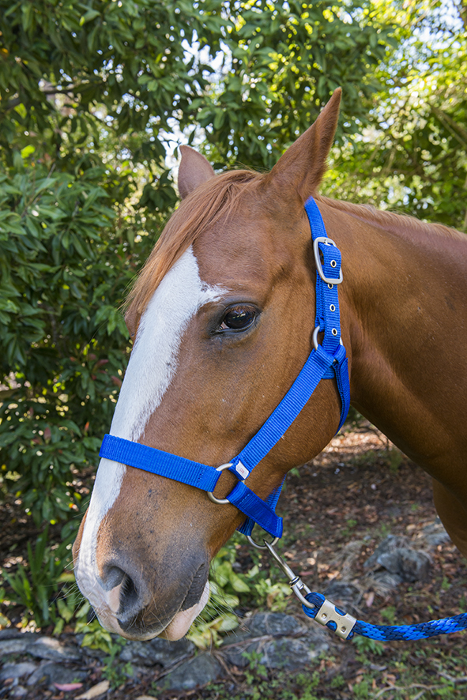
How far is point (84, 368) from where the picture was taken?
2797 millimetres

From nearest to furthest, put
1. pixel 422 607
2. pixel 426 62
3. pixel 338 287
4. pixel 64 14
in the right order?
1. pixel 338 287
2. pixel 64 14
3. pixel 422 607
4. pixel 426 62

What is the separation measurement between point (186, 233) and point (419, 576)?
127 inches

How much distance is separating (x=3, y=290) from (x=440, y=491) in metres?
2.23

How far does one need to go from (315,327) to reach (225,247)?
35cm

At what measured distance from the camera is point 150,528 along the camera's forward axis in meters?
1.08

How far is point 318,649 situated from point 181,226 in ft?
8.72

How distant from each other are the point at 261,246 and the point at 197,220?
196 millimetres

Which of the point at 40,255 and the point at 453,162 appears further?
the point at 453,162

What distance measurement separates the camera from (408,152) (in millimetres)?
5180

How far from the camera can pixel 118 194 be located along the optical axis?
3355mm

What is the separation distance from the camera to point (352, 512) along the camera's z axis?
15.2ft

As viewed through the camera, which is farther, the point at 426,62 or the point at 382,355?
the point at 426,62

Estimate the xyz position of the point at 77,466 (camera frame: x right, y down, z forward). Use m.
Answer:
(-1.03, 0.77, 3.00)

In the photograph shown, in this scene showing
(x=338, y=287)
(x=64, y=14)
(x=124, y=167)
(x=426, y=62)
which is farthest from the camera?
(x=426, y=62)

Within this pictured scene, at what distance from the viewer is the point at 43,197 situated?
7.70 ft

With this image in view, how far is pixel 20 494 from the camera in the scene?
120 inches

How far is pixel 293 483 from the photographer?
5582 millimetres

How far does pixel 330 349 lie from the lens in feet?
4.31

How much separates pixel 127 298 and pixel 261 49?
2.19m

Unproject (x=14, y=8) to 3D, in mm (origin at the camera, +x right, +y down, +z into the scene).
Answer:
(-1192, -1861, 2471)

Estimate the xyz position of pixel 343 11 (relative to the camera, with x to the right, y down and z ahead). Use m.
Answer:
(0.77, -2.38, 3.18)

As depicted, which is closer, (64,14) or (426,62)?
(64,14)
